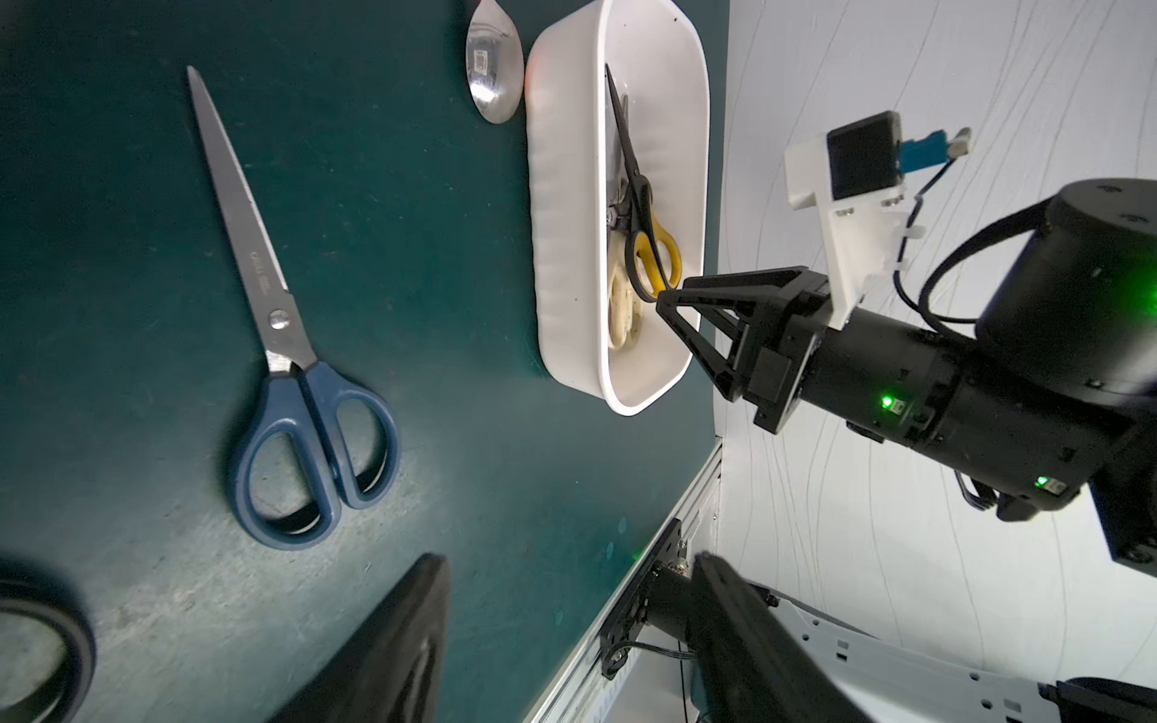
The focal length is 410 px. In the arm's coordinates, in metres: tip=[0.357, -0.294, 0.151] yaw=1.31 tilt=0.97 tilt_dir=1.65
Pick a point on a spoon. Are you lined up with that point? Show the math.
Spoon: pixel (492, 34)
Going straight down, the gripper lands at: (325, 446)
Gap right in the image ≈ 0.099 m
Gap up in the image ≈ 0.181 m
Image right, in the arm's axes = (cos(yaw), sin(yaw)) = (cos(1.31), sin(1.31)) = (0.258, 0.966)
Image up, in the arm's axes = (-sin(yaw), cos(yaw)) = (-0.966, 0.258)
Move = gap right × image right + gap up × image up = 0.099 × (0.258, 0.966) + 0.181 × (-0.966, 0.258) = (-0.149, 0.142) m
New position = tip + move = (0.357, -0.294) + (-0.149, 0.142) = (0.208, -0.152) m
Distance to move = √((-0.149)² + 0.142²) = 0.206 m
Lined up (within 0.02 m)? 0.206 ≥ 0.02, so no
